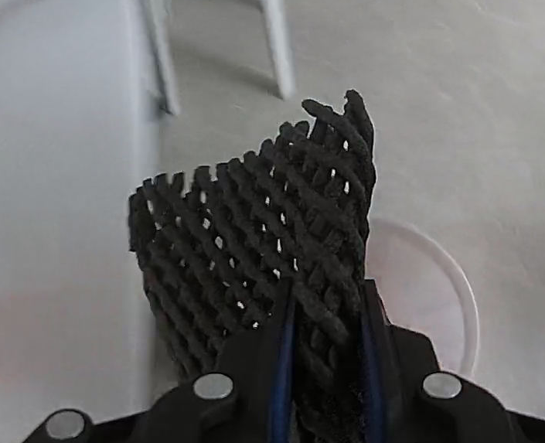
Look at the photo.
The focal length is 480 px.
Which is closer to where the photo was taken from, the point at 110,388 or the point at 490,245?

point at 110,388

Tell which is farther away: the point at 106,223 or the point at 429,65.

point at 429,65

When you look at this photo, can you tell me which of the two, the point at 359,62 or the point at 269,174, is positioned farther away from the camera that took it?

point at 359,62

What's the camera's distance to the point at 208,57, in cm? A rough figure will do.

115

